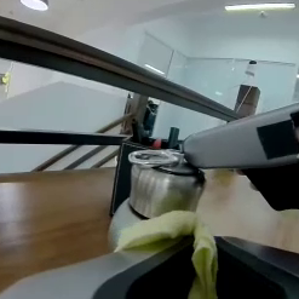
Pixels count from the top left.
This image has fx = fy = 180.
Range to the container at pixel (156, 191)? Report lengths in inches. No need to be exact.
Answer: 4
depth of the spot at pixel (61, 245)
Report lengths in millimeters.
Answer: 202
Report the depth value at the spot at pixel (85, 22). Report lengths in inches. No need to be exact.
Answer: 147
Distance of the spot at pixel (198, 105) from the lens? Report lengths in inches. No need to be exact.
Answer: 32
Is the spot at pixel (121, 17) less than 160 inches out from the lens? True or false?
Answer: true
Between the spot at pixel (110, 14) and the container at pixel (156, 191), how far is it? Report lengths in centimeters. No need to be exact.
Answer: 375
